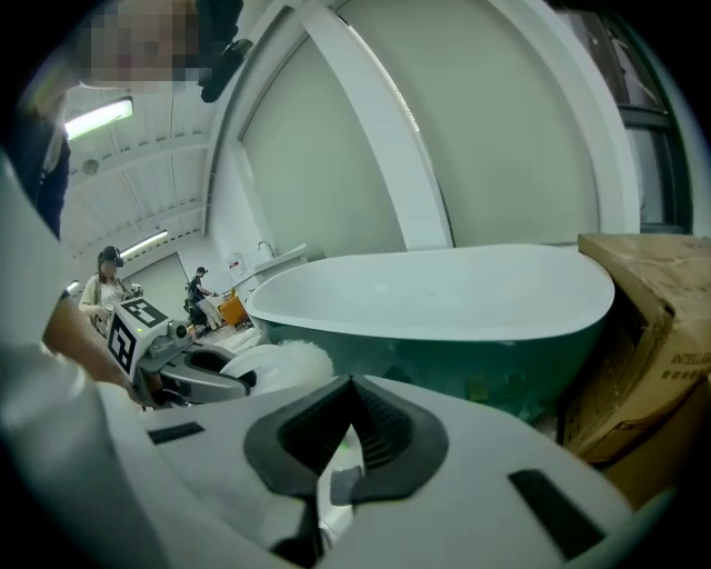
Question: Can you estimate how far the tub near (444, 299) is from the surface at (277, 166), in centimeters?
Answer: 172.6 centimeters

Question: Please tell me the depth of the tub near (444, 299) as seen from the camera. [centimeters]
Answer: 71.2 centimeters

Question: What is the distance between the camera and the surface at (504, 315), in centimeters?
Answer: 51.7 centimeters

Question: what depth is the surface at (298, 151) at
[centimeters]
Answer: 107.2 centimeters

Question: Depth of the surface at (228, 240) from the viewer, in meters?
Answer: 2.507 meters

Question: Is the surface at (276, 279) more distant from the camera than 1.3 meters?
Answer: No

